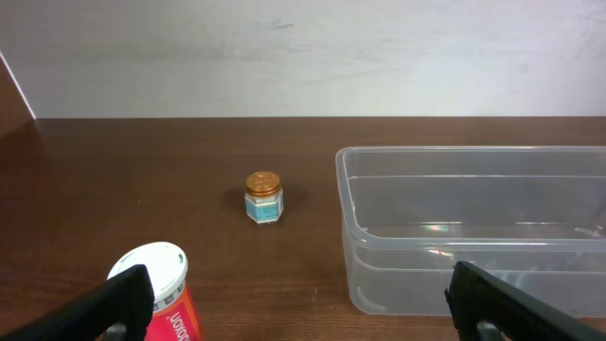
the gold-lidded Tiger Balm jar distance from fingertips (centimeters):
24.8
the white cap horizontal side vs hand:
left
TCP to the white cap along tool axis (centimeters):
5.6
